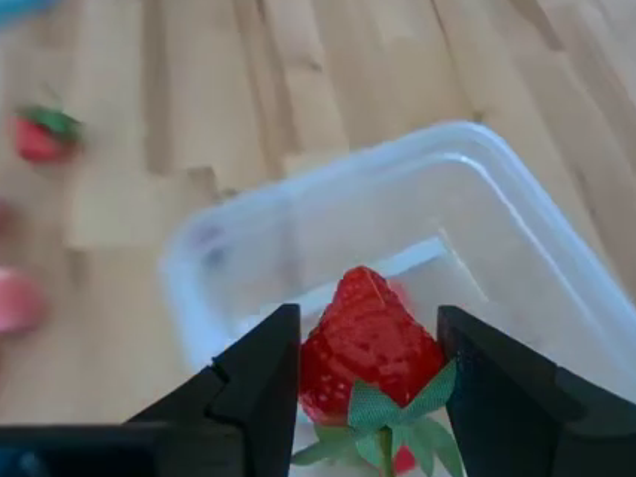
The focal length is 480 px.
viewer distance to the red strawberry near (361, 341):
95 mm.
more distant of the spot at (553, 141) / the spot at (125, 269):
The spot at (553, 141).
depth at the spot at (159, 168):
305 mm.
depth of the spot at (577, 49):
354 mm.
Euclidean the red strawberry near (361, 341)–the spot at (553, 141):
278 mm.
estimated depth of the spot at (225, 296):
267 mm.
camera range to the spot at (213, 185):
300 mm.
the spot at (232, 390) depth from viewpoint:
67 mm.
